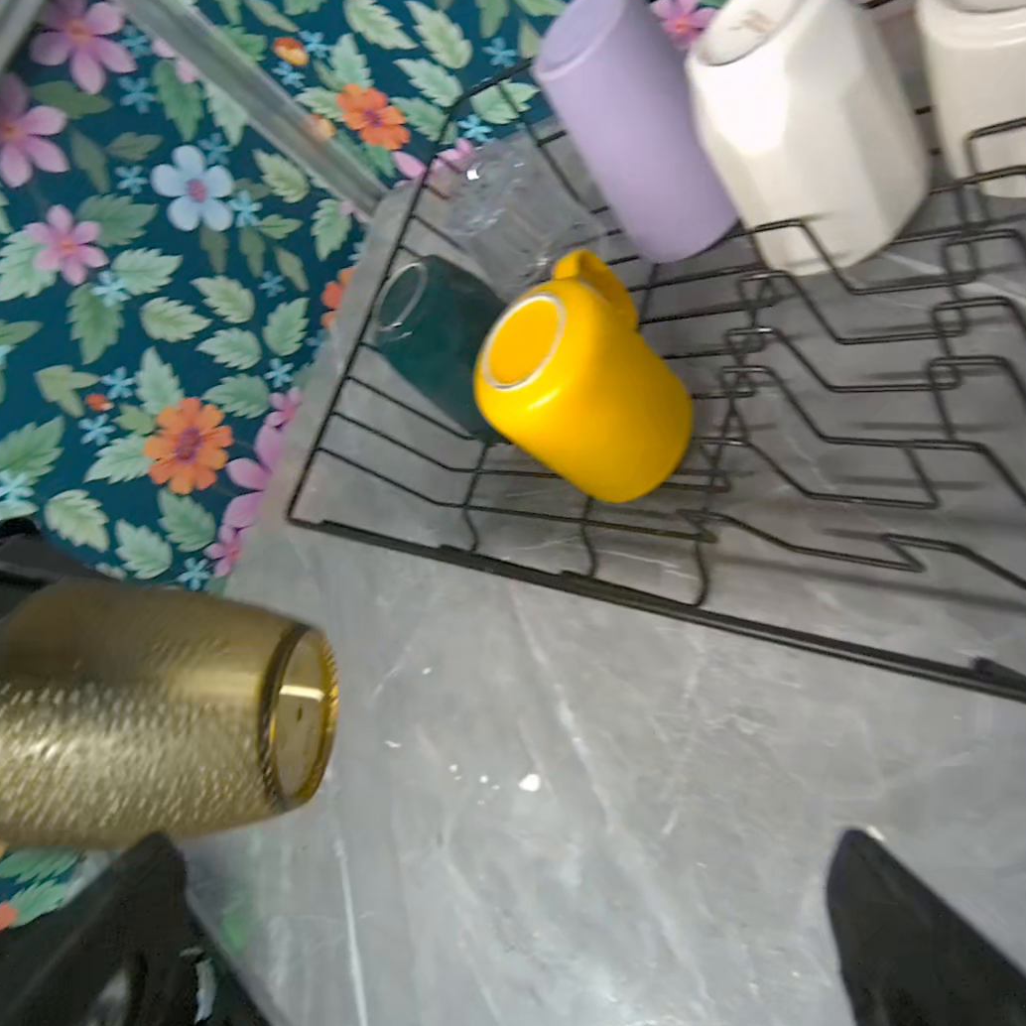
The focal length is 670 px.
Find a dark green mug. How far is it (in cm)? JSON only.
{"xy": [435, 341], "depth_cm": 39.2}
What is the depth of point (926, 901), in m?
0.08
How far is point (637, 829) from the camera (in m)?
0.33
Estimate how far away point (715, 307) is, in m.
0.41
